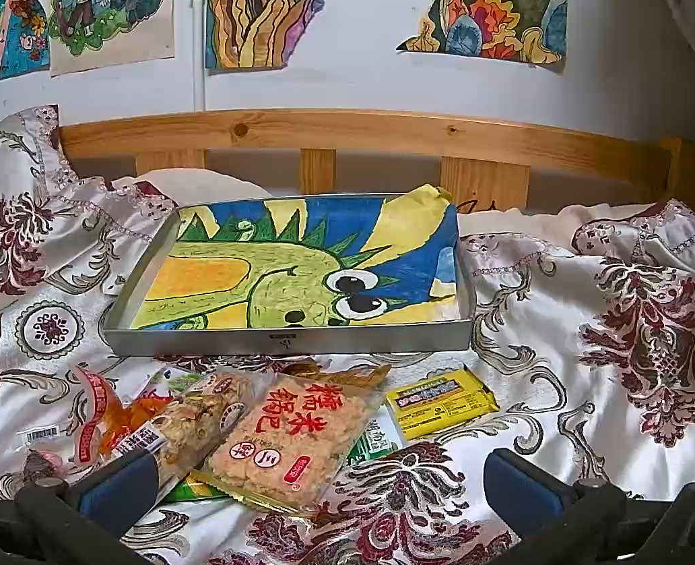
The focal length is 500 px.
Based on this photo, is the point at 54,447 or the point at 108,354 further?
the point at 108,354

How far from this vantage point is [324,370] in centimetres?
42.3

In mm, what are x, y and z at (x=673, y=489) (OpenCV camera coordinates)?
(218, 129, 261)

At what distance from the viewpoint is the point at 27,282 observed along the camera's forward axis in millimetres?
524

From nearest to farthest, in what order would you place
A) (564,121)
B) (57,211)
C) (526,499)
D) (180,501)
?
(526,499)
(180,501)
(57,211)
(564,121)

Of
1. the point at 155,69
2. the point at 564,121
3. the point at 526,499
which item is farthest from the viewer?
the point at 155,69

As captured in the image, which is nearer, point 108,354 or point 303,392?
point 303,392

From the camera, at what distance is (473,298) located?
443 millimetres

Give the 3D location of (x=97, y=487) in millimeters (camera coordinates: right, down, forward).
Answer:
(-54, 43, 92)

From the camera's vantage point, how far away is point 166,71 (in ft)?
2.323

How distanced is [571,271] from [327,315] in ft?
0.783

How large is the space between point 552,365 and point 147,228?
19.53 inches

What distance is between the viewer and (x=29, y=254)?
0.522m

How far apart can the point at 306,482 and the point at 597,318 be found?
30.1cm

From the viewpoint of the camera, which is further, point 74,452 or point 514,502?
point 74,452

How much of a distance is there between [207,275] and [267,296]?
9.2cm

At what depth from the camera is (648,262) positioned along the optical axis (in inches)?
16.33

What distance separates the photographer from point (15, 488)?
10.51 inches

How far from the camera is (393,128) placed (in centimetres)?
62.9

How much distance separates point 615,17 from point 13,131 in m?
0.862

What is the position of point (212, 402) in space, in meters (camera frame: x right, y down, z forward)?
(-0.088, 0.077, 0.314)

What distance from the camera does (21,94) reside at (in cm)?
75.1

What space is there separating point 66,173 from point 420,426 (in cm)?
61.3
